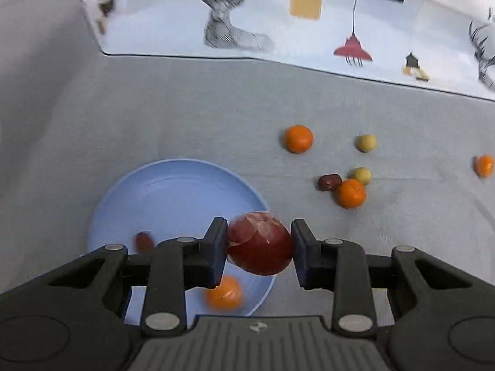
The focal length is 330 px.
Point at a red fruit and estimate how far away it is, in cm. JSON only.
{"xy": [260, 245], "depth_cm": 13.3}
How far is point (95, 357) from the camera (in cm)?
4.5
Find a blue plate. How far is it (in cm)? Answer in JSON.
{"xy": [165, 201], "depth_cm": 35.6}
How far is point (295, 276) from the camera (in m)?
0.344
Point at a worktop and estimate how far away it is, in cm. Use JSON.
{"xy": [183, 117], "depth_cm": 44.0}
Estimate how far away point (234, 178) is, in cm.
37.5
